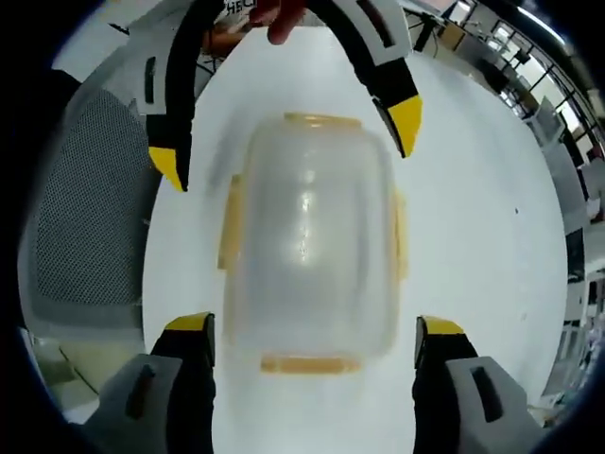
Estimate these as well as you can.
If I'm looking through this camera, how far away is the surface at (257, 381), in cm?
Approximately 15.2 cm.
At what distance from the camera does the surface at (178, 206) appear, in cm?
About 18.8 cm.
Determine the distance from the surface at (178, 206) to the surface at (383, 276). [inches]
9.1 in or so.
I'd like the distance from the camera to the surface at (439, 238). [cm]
Roughly 20.0 cm from the viewpoint.
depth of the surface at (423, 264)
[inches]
Estimated at 7.5 in.
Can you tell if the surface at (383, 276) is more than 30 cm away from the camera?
No
